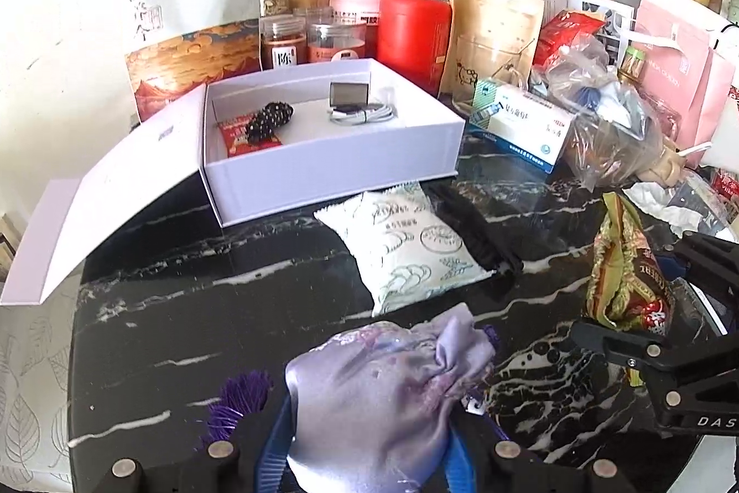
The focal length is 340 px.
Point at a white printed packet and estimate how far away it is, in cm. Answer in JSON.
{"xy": [411, 258], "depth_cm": 19.2}
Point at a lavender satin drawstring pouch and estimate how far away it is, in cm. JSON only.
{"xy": [374, 395], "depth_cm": 8.7}
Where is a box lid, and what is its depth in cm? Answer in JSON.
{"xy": [76, 215], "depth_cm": 27.1}
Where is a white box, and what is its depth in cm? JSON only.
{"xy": [321, 160], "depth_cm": 24.9}
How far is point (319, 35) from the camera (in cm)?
35.7
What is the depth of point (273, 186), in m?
0.25
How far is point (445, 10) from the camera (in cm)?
33.2
